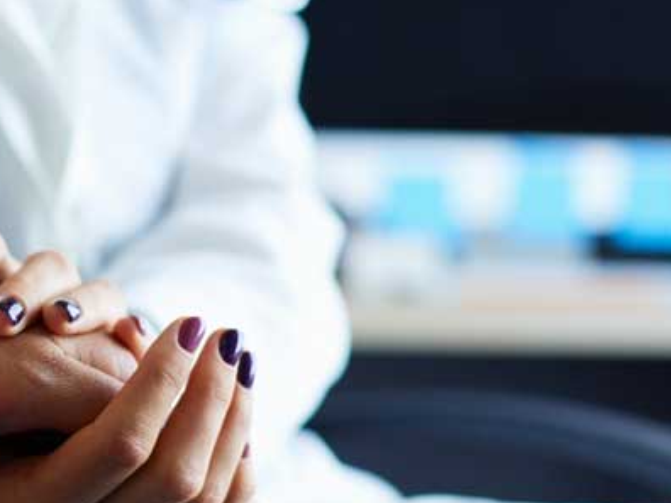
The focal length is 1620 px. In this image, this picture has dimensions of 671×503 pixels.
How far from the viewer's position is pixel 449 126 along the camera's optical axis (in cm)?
205

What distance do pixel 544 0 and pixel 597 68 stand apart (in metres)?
0.11

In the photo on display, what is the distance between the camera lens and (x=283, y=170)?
1069mm

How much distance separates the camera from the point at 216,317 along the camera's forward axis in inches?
35.9

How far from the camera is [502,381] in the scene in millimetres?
2340

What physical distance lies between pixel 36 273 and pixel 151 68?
38 cm

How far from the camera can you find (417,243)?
1.89 m

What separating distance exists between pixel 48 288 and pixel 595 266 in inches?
66.5

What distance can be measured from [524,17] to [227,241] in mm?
1178

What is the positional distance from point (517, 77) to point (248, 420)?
1450mm

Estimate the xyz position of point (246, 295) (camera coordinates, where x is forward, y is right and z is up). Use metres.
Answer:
(0.97, -0.05, -0.03)

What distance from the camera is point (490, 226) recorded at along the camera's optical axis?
2113 mm

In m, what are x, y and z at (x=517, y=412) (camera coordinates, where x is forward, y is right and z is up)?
(1.19, 0.13, -0.12)

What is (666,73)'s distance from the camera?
2166 mm

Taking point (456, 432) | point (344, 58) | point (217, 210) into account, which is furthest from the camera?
point (344, 58)

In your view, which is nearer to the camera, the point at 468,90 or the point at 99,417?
the point at 99,417

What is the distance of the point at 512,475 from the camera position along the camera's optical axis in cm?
231

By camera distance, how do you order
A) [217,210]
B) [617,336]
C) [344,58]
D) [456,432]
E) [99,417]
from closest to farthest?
[99,417] → [217,210] → [456,432] → [617,336] → [344,58]

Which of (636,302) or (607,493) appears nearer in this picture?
(636,302)

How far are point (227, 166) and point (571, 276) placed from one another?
1083 millimetres

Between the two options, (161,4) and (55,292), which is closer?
(55,292)

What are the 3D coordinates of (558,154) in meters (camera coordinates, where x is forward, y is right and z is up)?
(2.10, 0.28, 0.12)

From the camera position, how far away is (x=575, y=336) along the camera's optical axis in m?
1.68
